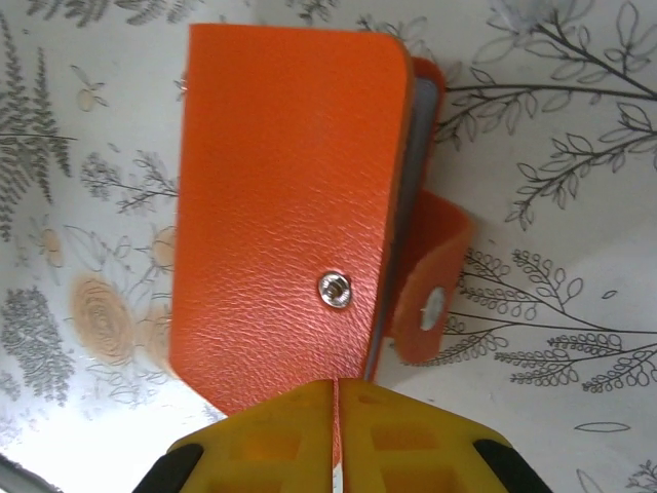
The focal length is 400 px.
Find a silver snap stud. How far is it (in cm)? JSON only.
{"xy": [334, 287], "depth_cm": 8.6}
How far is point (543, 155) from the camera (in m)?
0.089
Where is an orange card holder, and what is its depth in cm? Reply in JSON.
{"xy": [318, 252], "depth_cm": 8.7}
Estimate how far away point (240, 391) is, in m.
0.109
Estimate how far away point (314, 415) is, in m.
0.073
